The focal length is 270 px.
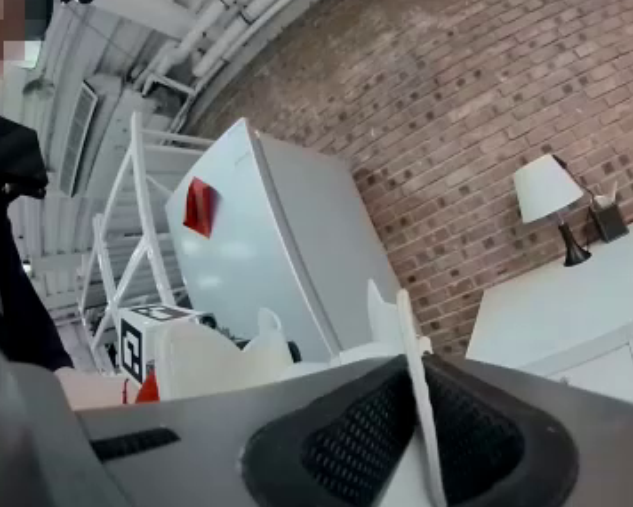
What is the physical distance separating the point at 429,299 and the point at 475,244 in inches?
12.44

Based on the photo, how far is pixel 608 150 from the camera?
0.53 meters

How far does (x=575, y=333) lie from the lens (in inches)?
13.52

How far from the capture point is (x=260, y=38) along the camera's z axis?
1.52 meters

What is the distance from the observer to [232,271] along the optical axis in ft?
2.63

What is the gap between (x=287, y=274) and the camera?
2.217 ft

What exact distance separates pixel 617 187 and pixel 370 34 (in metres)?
1.31

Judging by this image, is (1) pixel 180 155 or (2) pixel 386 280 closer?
(2) pixel 386 280

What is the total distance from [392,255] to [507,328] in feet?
2.14

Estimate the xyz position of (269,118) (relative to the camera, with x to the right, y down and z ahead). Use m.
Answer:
(-0.307, -0.761, 1.506)

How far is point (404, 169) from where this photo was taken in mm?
1058

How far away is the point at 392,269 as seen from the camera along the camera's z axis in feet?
3.56

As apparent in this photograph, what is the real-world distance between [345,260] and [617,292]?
749 millimetres

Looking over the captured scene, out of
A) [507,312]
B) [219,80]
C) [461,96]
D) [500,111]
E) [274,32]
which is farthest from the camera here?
[219,80]

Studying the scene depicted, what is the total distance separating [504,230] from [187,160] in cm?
160.8

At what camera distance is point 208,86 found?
188.5 cm

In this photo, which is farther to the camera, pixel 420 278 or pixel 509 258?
pixel 420 278

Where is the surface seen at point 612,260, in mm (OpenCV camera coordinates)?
(778, 46, 436)

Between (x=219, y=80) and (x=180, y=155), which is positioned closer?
(x=180, y=155)

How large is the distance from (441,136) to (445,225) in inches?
14.71

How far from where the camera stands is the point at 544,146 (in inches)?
27.15

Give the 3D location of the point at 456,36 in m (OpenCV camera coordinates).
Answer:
(0.519, -0.934, 0.817)

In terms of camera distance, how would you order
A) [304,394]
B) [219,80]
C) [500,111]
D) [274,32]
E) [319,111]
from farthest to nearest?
[219,80], [274,32], [319,111], [500,111], [304,394]
